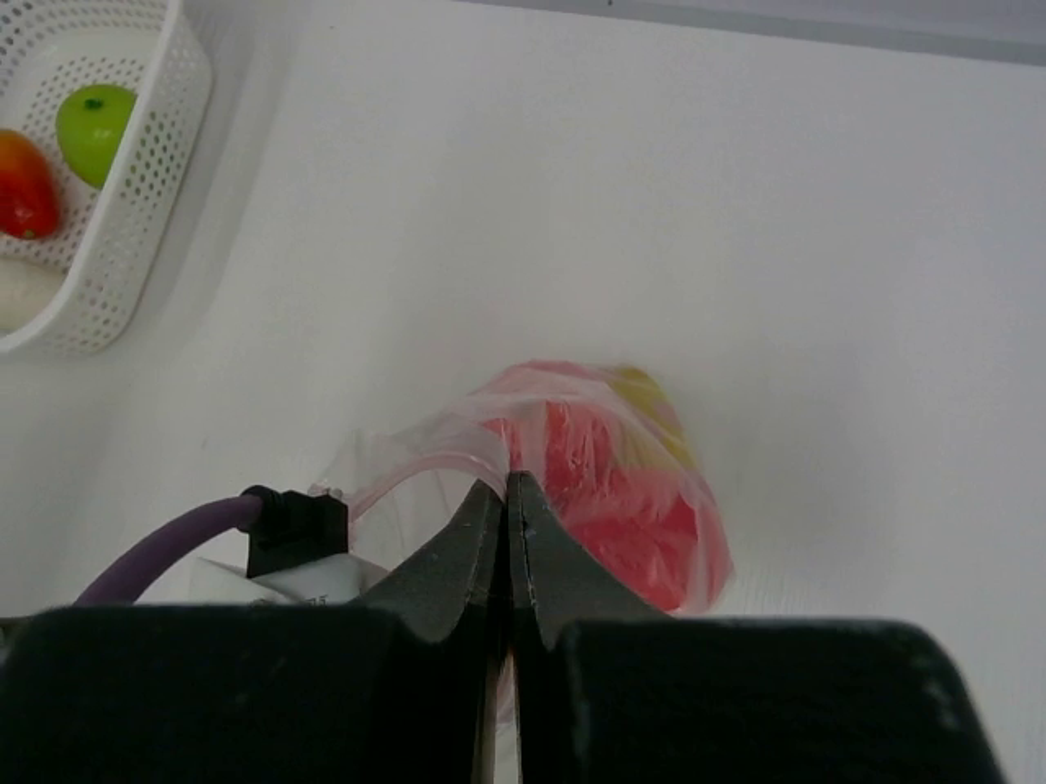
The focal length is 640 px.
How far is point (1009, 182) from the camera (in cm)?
45.1
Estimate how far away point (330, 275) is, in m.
0.502
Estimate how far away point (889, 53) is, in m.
0.489
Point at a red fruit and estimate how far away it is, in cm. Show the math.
Pixel: (26, 187)
Opposite edges: (29, 139), (29, 239)
Apparent span = 239 - 139 = 100 px
Actual span ~ 8.4 cm
Distance = focal length * actual span / apparent span = 640 * 8.4 / 100 = 53.8 cm
